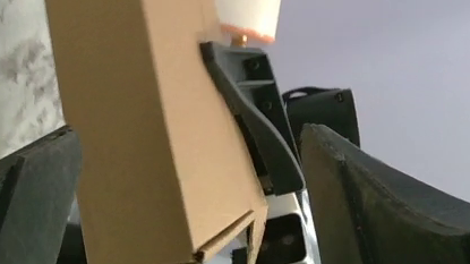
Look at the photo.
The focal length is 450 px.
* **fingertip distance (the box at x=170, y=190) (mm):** 36
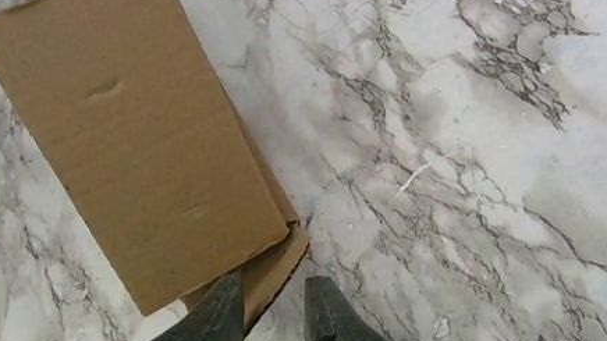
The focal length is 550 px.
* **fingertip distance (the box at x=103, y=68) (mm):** 74
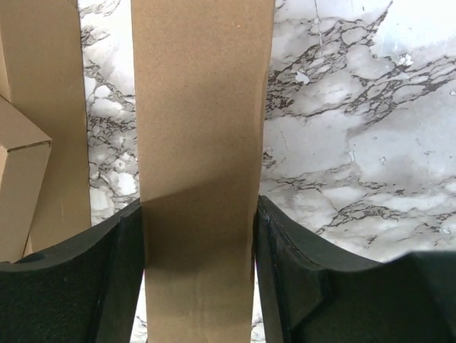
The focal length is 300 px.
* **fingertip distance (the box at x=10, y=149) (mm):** 121
